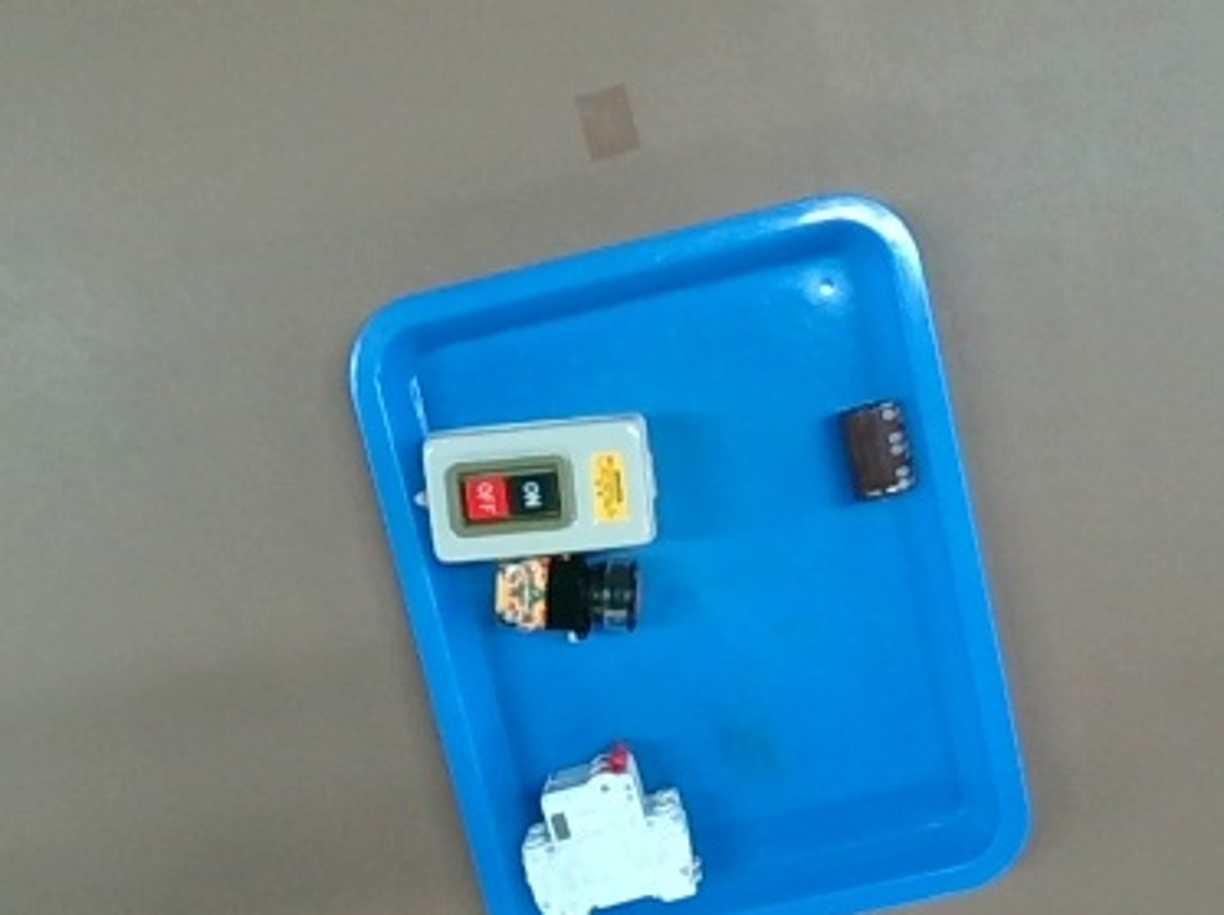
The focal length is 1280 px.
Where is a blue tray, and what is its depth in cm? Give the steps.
Location: (805, 677)
Edges: (421, 656), (973, 523)
Apparent size = √((973 - 421)² + (656 - 523)²) = 568 px
Actual size ≈ 26.1 cm
Depth = focal length · actual size / apparent size = 1280 · 26.1 / 568 = 58.8 cm
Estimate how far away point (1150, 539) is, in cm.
60.6
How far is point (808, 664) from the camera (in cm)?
61.9
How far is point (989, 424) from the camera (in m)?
0.600
